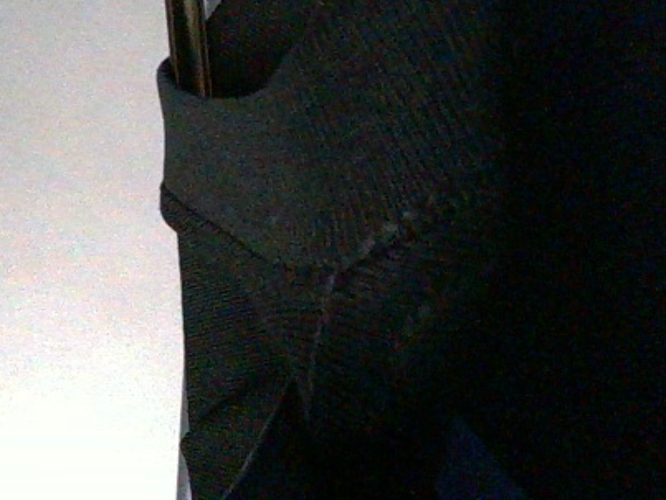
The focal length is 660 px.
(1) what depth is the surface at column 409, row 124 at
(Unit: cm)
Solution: About 6.4 cm.
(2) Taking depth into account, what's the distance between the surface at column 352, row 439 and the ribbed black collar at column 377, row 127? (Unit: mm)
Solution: Roughly 33 mm.
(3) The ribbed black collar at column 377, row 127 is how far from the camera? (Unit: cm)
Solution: 6.5 cm or so.
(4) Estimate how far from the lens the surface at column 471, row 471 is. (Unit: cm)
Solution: The camera is 6.9 cm from the surface at column 471, row 471.
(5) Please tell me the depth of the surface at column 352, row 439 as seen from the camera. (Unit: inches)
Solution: Around 2.8 in.
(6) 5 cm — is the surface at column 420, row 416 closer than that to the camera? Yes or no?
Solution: No.
